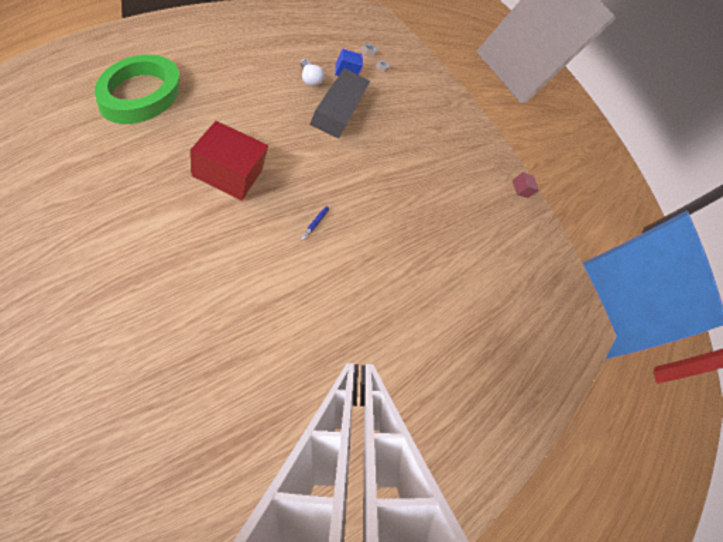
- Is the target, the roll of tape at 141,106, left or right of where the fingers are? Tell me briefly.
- Hmm, left.
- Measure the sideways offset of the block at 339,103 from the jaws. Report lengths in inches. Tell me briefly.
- About 1.2 in to the left, I think.
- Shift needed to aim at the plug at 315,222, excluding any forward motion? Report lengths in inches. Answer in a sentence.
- Move 2.0 in to the left and 1.6 in up.
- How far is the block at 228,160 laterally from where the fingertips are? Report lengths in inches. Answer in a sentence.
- It comes to 5.0 in to the left.
